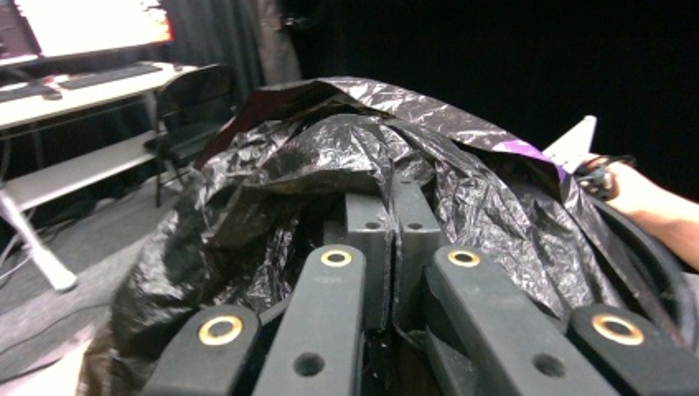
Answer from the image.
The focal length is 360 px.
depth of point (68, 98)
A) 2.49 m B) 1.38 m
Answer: B
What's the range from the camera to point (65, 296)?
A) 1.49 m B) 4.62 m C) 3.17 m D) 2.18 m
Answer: A
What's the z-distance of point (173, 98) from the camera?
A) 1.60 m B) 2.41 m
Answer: A
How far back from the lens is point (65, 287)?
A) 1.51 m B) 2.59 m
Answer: A
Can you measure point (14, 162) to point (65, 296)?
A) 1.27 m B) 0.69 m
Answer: B
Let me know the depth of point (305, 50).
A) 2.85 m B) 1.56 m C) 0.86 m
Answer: B
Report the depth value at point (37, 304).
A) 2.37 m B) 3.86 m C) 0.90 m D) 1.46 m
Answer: D
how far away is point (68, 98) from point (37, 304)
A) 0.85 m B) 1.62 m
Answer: A
